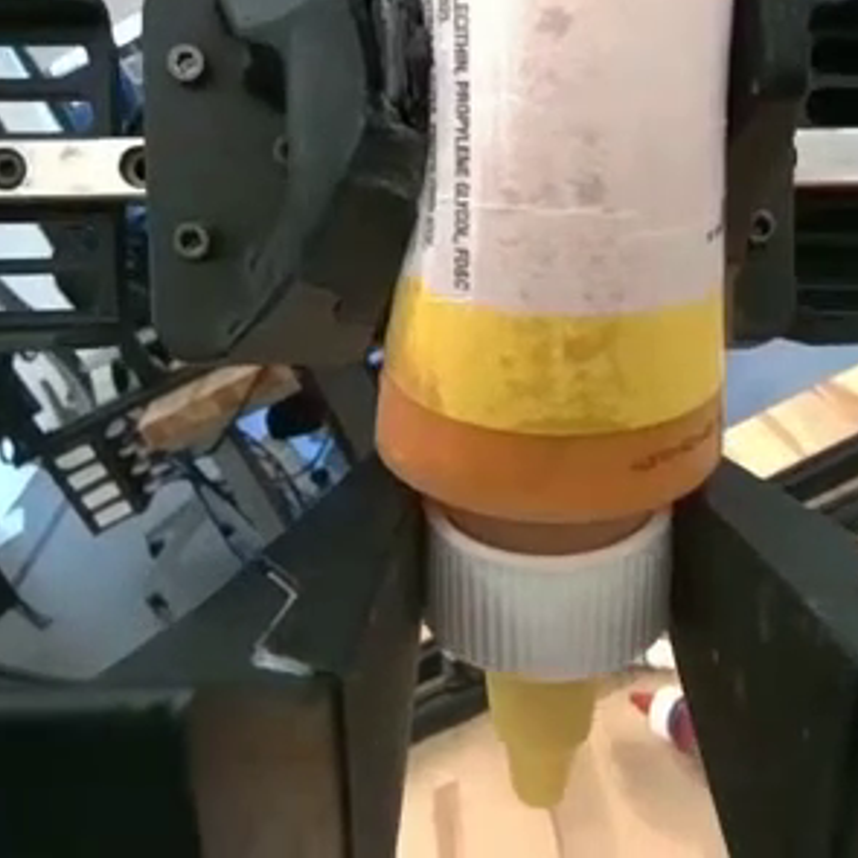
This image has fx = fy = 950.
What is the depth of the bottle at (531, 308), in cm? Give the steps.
True span ≈ 3.0 cm
Edge pixels: (394, 308), (722, 308)
Span in the image = 722 − 394 = 328 px
Distance from the camera = focal length × true span / span in the image = 950 × 3.0 / 328 = 8.7 cm
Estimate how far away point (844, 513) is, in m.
0.61
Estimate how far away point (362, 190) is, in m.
0.09
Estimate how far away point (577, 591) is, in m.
0.09
